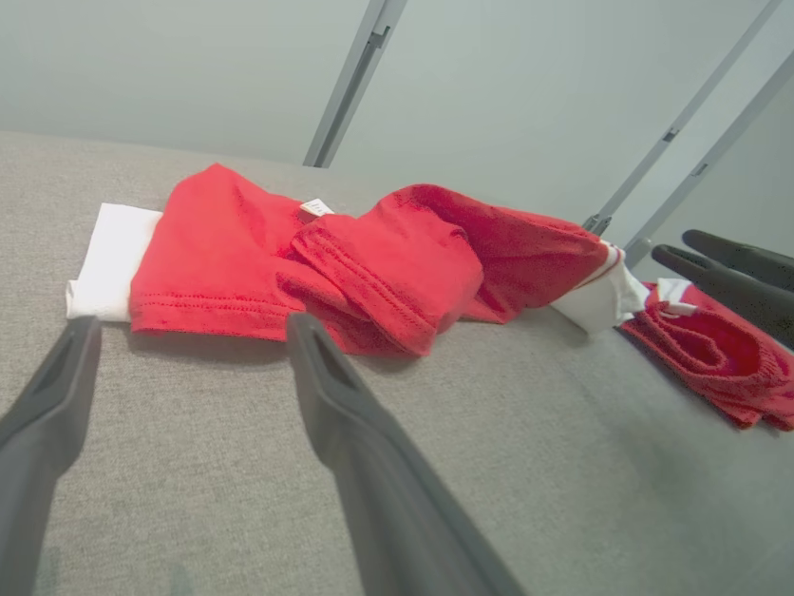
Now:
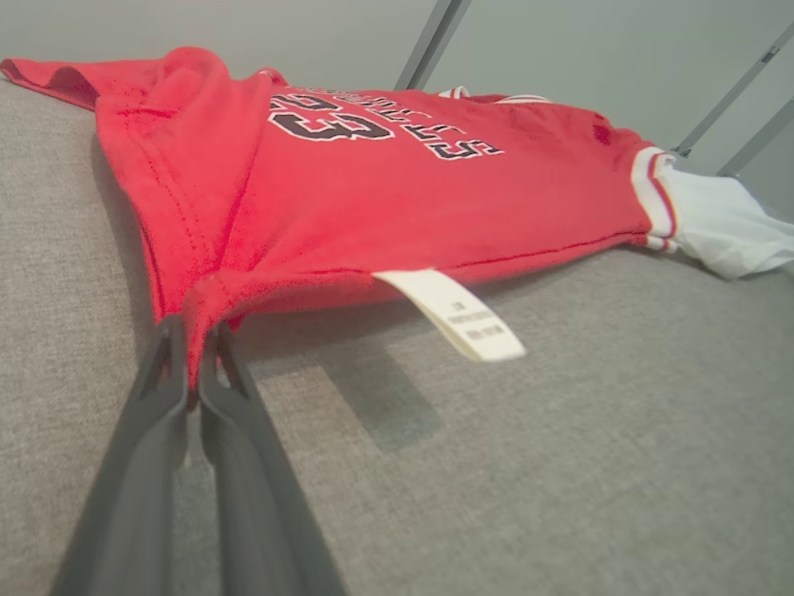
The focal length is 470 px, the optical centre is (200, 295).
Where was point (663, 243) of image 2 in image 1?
hidden
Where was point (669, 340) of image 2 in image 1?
hidden
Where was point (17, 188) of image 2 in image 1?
out of view
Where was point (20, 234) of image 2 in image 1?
out of view
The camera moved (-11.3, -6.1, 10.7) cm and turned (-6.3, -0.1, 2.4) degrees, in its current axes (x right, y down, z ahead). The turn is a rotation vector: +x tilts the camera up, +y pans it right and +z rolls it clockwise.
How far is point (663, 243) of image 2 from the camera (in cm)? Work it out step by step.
Match in image 1: hidden, so can't triangulate
Depth by eye ~ 26.1 cm
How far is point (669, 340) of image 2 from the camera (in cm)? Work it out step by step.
Match in image 1: hidden, so can't triangulate
Depth by eye ~ 20.3 cm
